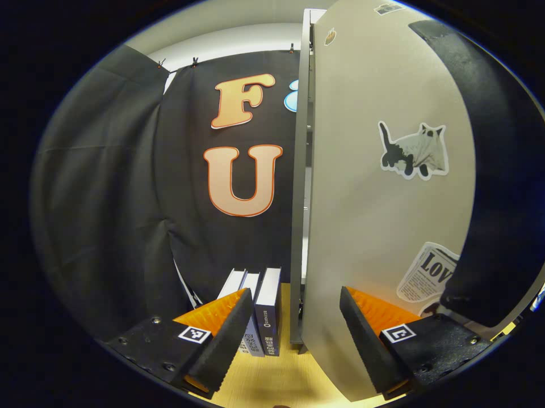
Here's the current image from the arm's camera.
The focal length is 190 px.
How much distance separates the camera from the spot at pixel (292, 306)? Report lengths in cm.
27.3

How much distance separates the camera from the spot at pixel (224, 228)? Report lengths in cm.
74.4

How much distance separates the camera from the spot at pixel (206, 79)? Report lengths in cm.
64.8

